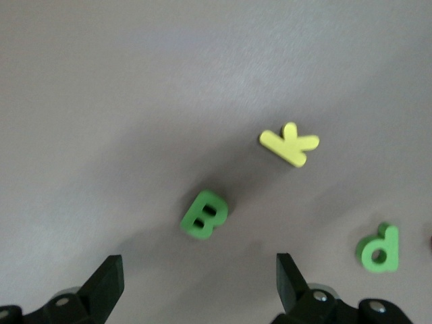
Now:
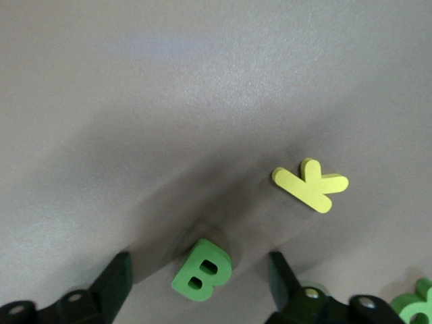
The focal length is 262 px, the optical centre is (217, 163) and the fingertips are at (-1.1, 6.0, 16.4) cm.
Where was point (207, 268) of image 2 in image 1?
[208, 211]
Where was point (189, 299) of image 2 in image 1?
[193, 238]
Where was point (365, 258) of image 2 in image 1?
[336, 206]
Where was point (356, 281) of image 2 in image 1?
[329, 227]
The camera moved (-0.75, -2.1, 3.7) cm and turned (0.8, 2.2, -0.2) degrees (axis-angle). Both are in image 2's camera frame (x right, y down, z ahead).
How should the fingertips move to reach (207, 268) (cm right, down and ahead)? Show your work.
Match in image 1: (208, 211)
Lens distortion: small
Corrected for the turn = (208, 211) rotated by (-0.8, -2.2, 0.2) degrees = (198, 215)
Disparity in y = 215 - 268 = -53 px
Pixels from centre = 215 - 163 = 52 px
Depth = (focal length * move down - pixels from centre * move ahead) / disparity = (262 * (-2.1) - 52 * 3.7) / (-53) = (-550.2 - 192.4) / (-53) = -742.6 / (-53) = 14.0 cm
Right of the camera = (x - centre x) * depth / focal length = (207 - 217) * 14.0 / 262 = -0.5 cm
Down from the camera = (y - centre y) * depth / focal length = (268 - 163) * 14.0 / 262 = 5.6 cm
From the fingertips = (right, down, depth) - fingertips = (-0.5, 5.6, 14.0) - (-1.1, 6.0, 16.4) = (0.6, -0.4, -2.4) cm
Would the fingertips close on that exact spot? yes
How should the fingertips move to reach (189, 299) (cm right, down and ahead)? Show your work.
Match in image 1: (193, 238)
Lens distortion: small
Corrected for the turn = (193, 238) rotated by (-0.8, -2.2, 0.2) degrees = (182, 242)
Disparity in y = 242 - 299 = -57 px
Pixels from centre = 242 - 163 = 79 px
Depth = (focal length * move down - pixels from centre * move ahead) / disparity = (262 * (-2.1) - 79 * 3.7) / (-57) = (-550.2 - 292.3) / (-57) = -842.5 / (-57) = 14.8 cm
Right of the camera = (x - centre x) * depth / focal length = (189 - 217) * 14.8 / 262 = -1.6 cm
Down from the camera = (y - centre y) * depth / focal length = (299 - 163) * 14.8 / 262 = 7.7 cm
From the fingertips = (right, down, depth) - fingertips = (-1.6, 7.7, 14.8) - (-1.1, 6.0, 16.4) = (-0.5, 1.7, -1.6) cm
Would the fingertips close on that exact spot? maybe
